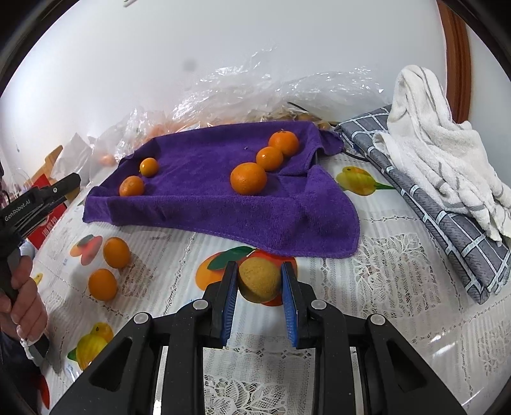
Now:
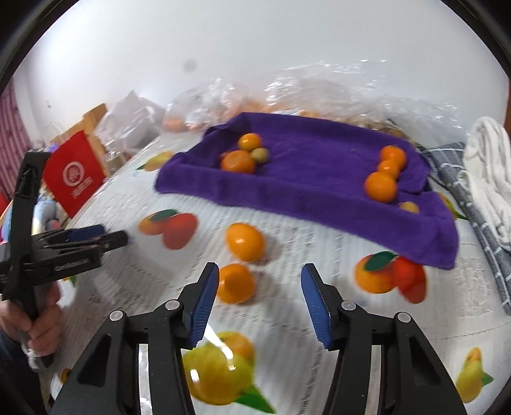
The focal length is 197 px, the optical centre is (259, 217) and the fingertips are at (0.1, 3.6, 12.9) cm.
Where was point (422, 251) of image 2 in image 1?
[281, 240]
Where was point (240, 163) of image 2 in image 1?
[128, 188]
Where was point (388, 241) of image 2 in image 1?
[247, 235]
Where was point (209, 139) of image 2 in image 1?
[119, 170]
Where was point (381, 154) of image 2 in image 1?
[269, 143]
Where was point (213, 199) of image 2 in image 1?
[111, 221]
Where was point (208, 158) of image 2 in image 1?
[116, 187]
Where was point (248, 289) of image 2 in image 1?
[107, 287]
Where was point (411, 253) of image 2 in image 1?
[270, 245]
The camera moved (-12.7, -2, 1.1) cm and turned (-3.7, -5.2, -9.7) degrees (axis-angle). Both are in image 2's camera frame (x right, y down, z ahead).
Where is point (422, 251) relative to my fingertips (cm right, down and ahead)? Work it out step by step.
In image 1: (281, 240)
Lens distortion: too large to triangulate
Depth by eye ~ 14.1 cm
Right of the camera ~ 15.8 cm
Down from the camera ~ 3.3 cm
Offset = (right, down, depth) - fingertips = (15.8, 3.3, 14.1) - (0.1, 3.6, 12.9) = (15.7, -0.3, 1.2) cm
Between the fingers? no
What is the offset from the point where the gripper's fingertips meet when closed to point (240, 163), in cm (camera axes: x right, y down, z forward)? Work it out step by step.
In image 1: (128, 188)
Lens distortion: too large to triangulate
Depth by eye ~ 22.9 cm
Right of the camera ~ -2.3 cm
Down from the camera ~ -6.4 cm
Offset = (right, down, depth) - fingertips = (-2.3, -6.4, 22.9) - (0.1, 3.6, 12.9) = (-2.4, -10.0, 10.0) cm
Between the fingers? no
